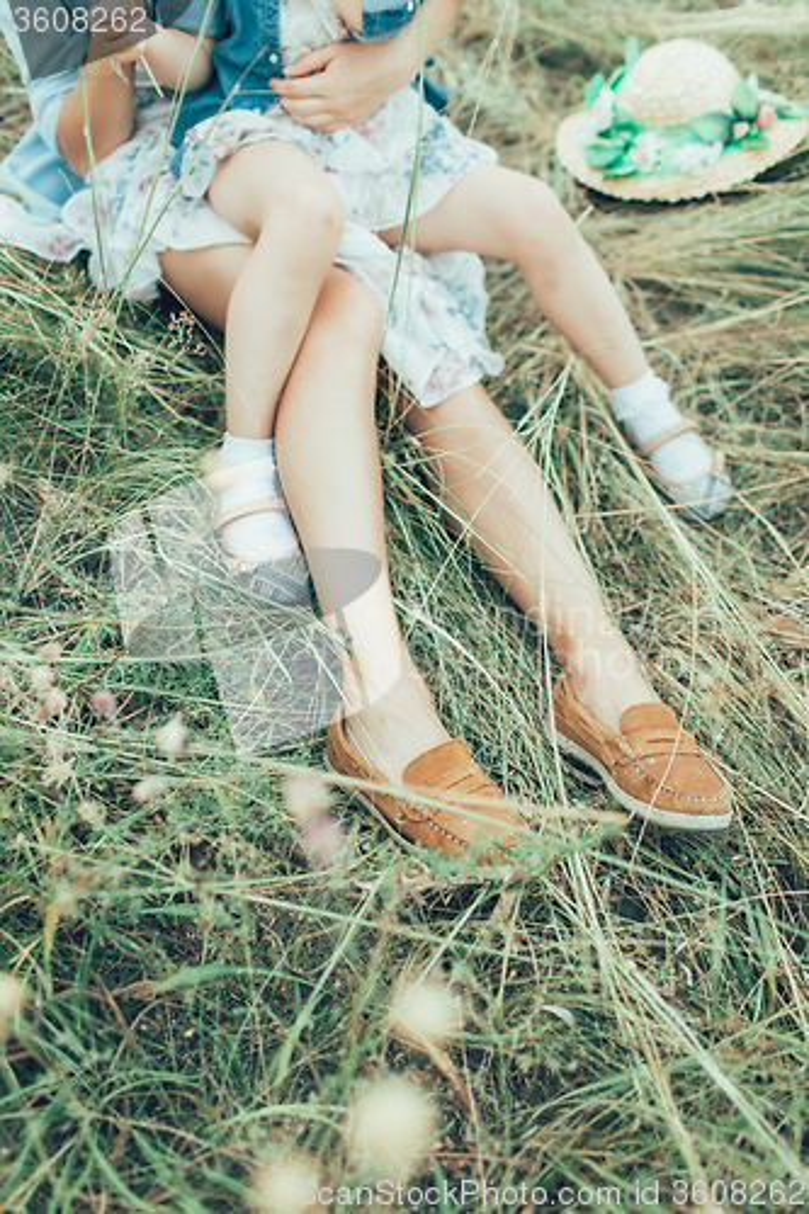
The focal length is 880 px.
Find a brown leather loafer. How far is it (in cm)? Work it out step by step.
Pixel: (436, 785)
Edges: (329, 749), (516, 836)
Size in pixels = sqrt((516 - 329)^2 + (836 - 749)^2) = 206 px
True size: about 22.0 cm
Distance from the camera = focal length * true size / size in pixels = 880 * 22.0 / 206 = 94.0 cm
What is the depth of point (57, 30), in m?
1.022
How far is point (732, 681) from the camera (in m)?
1.120
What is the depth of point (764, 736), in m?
1.083
